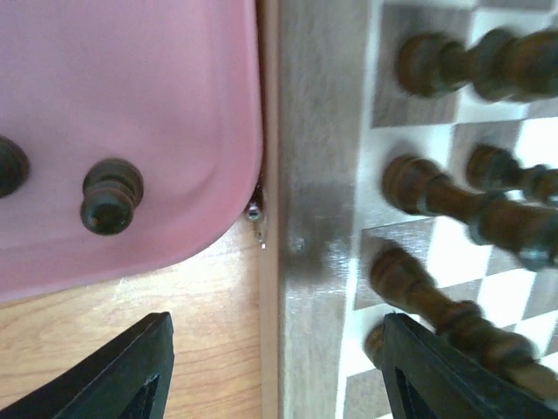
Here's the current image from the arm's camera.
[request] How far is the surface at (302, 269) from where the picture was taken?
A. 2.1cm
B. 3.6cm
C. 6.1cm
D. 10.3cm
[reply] D. 10.3cm
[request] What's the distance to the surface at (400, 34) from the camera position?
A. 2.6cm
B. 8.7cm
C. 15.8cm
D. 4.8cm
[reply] B. 8.7cm
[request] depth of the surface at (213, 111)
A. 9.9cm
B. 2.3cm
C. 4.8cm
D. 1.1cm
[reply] A. 9.9cm
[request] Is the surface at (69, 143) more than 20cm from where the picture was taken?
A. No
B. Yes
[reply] A. No
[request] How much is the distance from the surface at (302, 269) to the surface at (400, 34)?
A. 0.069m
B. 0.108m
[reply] A. 0.069m
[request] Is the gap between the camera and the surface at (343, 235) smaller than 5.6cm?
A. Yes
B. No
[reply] B. No
